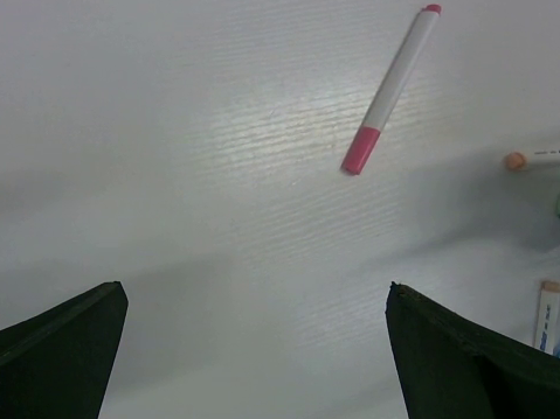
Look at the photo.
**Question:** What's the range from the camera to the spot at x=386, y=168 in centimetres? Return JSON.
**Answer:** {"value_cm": 31.4}

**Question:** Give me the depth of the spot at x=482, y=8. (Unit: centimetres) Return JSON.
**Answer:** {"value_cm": 32.6}

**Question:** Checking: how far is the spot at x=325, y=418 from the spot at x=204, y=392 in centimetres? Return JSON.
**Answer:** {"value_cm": 9.0}

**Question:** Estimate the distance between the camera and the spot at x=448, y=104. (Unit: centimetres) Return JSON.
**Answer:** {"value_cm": 32.4}

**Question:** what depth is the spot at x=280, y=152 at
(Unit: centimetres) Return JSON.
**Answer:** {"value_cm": 29.3}

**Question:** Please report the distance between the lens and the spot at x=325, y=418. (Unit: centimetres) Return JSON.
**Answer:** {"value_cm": 31.5}

